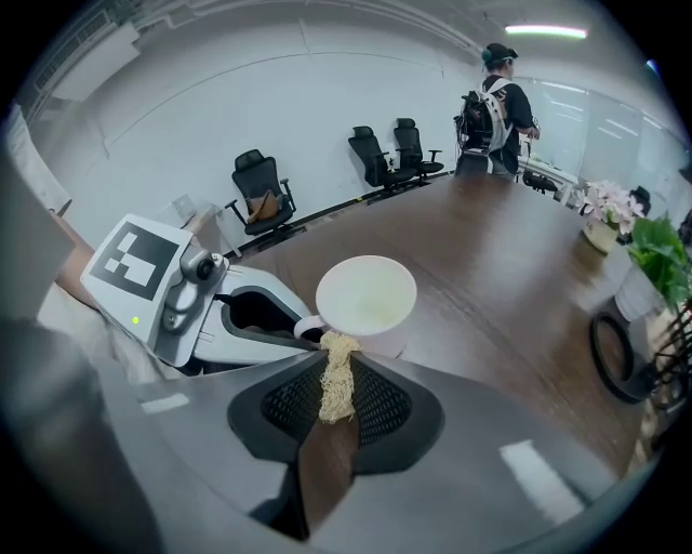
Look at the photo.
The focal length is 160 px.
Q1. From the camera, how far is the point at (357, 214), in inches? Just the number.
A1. 16.9

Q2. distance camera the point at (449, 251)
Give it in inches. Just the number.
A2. 10.5

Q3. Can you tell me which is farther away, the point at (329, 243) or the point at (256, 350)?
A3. point at (329, 243)

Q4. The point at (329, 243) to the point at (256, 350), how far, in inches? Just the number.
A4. 10.7

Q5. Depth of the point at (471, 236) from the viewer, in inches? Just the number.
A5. 11.1

